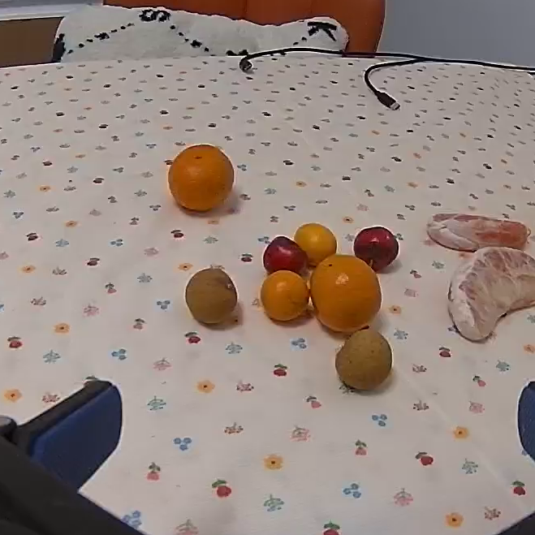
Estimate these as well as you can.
Viewing this photo on a small screen that starts at the top and scrolls down, which of the bigger orange seen at (200, 179) or the brown-green fruit seen at (362, 362) comes into view first?
Answer: the bigger orange
If this photo were printed on thin paper and viewed through the back against a light, would the brown-green fruit seen at (362, 362) appear to the left or right of the bigger orange seen at (200, 179)?
Answer: left
